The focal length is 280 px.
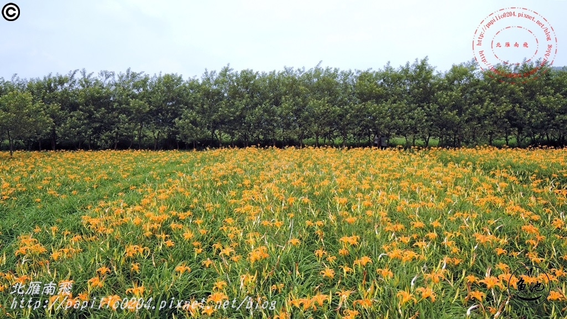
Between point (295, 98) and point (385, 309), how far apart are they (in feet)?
66.3

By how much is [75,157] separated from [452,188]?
14.8 metres

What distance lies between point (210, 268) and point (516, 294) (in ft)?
9.37

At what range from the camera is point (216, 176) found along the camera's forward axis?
6953 millimetres

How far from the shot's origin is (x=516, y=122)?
2014 cm

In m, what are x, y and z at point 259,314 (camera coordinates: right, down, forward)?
(-0.20, 1.27, 2.32)

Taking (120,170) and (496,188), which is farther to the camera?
(120,170)

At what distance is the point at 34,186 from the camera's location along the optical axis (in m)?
7.14

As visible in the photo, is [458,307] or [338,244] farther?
[338,244]

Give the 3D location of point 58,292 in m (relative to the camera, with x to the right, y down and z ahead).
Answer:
(-1.96, 1.16, 2.46)

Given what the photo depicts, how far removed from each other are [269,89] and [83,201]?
17.9 m

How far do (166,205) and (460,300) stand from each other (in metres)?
4.20

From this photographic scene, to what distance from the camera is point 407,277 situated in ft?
7.90

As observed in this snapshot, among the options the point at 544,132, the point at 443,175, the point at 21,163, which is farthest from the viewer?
the point at 544,132

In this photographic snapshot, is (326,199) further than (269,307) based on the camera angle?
Yes

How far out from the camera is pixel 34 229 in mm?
4359

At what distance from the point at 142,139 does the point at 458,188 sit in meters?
25.7

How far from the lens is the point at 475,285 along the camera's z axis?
260 cm

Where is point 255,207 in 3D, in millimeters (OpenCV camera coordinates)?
(-445, 762, 4492)

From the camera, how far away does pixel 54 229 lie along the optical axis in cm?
401

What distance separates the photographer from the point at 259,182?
632 centimetres

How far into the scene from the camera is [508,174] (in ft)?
24.5

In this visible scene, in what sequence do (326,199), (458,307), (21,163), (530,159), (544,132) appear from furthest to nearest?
1. (544,132)
2. (21,163)
3. (530,159)
4. (326,199)
5. (458,307)
